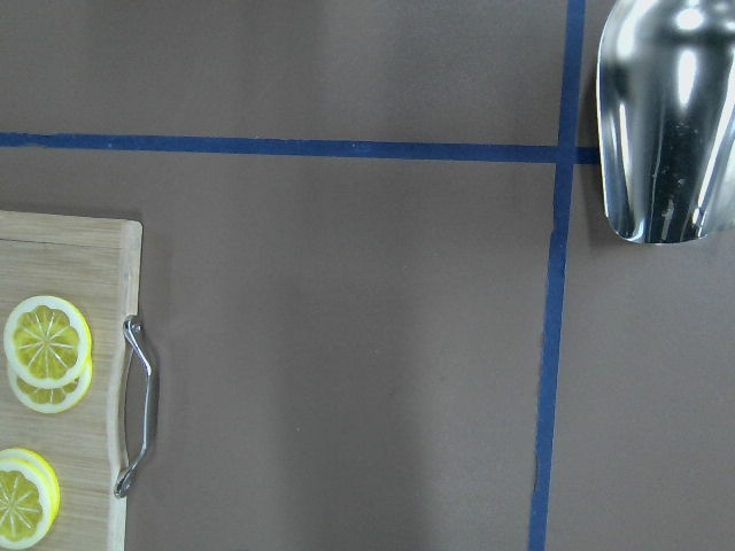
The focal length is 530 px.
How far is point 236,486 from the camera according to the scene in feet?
1.14

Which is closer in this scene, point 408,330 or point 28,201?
point 408,330

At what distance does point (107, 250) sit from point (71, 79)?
0.392 ft

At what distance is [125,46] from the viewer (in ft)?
1.13

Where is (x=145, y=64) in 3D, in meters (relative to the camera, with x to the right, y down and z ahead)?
(-0.145, -0.135, 0.344)

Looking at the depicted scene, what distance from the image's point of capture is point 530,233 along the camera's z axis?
0.32 metres

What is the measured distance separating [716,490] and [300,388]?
0.835 feet

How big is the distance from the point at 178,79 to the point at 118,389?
8.01 inches

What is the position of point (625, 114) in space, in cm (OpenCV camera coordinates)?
(13.7, -8.6, 28.4)

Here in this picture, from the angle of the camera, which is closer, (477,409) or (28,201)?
(477,409)

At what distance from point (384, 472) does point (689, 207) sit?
23.5cm

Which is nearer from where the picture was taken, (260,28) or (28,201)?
(260,28)

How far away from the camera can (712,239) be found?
0.30 metres

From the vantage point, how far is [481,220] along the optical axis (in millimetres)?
320

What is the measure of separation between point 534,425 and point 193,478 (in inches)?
8.75

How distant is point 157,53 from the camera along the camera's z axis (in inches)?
13.47

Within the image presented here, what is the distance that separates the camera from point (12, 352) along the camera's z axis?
13.24 inches

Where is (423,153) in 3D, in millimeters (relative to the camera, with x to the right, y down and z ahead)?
(33, -73, 323)

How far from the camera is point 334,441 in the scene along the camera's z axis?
1.108 ft

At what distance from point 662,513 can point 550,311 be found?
13.6 centimetres

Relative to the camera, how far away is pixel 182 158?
0.34 meters
